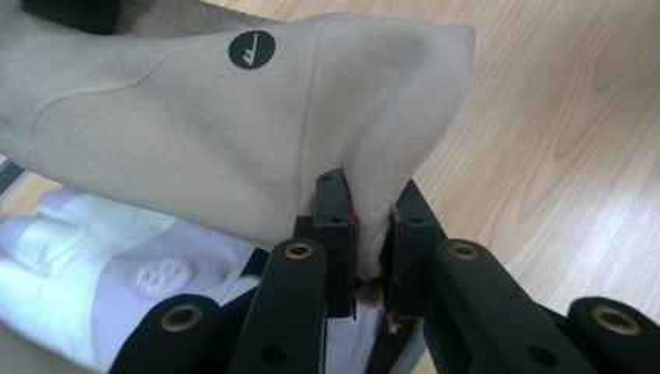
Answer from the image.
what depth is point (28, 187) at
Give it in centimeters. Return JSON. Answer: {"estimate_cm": 33.5}
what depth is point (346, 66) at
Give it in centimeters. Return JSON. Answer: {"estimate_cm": 10.0}
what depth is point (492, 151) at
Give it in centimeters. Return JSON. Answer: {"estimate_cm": 23.0}
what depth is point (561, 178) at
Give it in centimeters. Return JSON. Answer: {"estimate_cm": 21.2}
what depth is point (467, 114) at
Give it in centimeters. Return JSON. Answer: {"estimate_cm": 24.5}
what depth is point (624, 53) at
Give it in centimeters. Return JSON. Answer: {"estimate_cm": 23.1}
